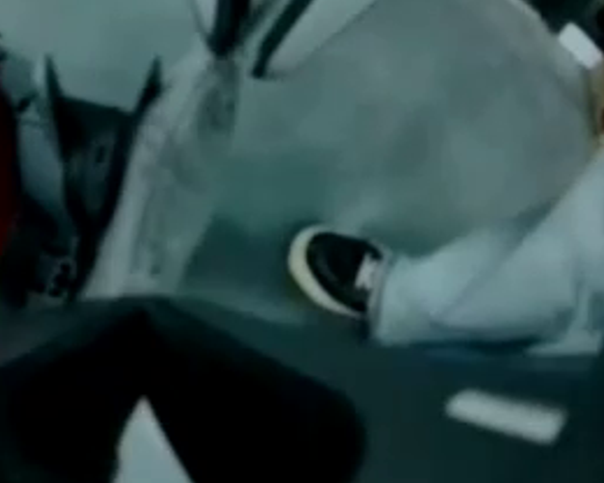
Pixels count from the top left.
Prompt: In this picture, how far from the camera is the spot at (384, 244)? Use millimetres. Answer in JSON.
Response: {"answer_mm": 642}

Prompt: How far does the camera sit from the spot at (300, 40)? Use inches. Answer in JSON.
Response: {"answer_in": 4.7}

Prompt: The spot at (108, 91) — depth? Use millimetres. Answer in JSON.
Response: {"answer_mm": 499}

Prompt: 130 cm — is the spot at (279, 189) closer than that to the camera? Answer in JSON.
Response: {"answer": true}

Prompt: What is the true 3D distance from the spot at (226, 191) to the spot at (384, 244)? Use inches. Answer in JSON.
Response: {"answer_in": 11.0}

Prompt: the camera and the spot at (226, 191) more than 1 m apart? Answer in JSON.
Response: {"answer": false}

